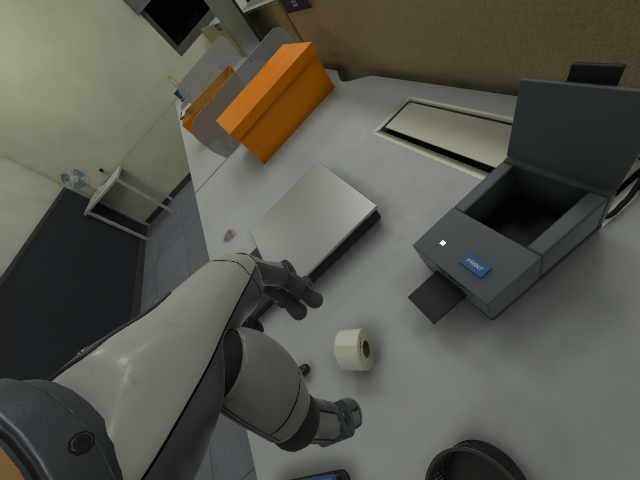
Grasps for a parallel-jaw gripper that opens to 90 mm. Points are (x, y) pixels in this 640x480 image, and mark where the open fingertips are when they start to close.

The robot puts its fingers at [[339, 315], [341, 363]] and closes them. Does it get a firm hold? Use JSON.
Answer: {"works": false, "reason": "finger_hits_object"}

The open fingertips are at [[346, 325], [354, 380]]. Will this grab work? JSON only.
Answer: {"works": true}

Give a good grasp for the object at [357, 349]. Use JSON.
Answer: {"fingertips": [[357, 380], [360, 322]]}

